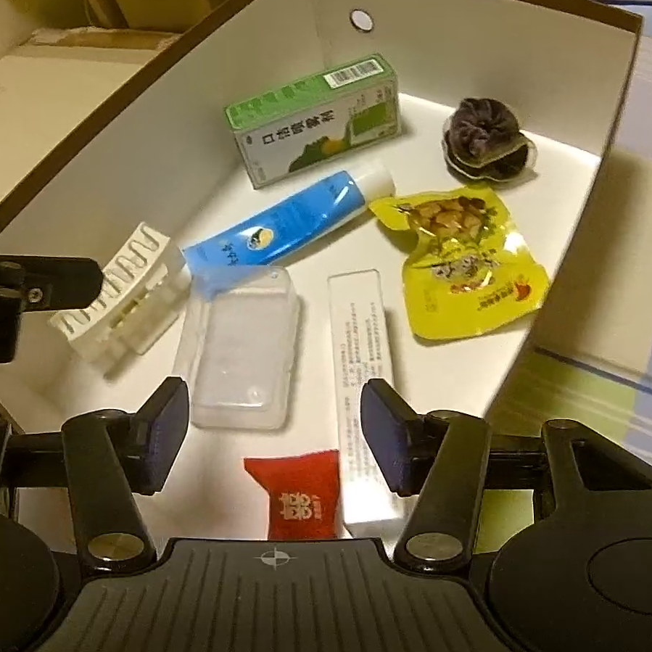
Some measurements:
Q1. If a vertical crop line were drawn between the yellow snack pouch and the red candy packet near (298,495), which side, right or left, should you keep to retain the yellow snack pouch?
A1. right

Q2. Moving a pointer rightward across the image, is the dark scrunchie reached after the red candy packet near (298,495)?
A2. yes

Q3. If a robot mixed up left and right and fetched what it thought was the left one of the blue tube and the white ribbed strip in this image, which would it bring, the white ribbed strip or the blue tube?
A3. the blue tube

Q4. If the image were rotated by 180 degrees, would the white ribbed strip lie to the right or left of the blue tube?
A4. right

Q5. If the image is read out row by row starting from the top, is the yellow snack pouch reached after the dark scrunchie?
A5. yes

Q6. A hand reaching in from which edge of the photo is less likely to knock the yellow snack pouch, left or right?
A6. left

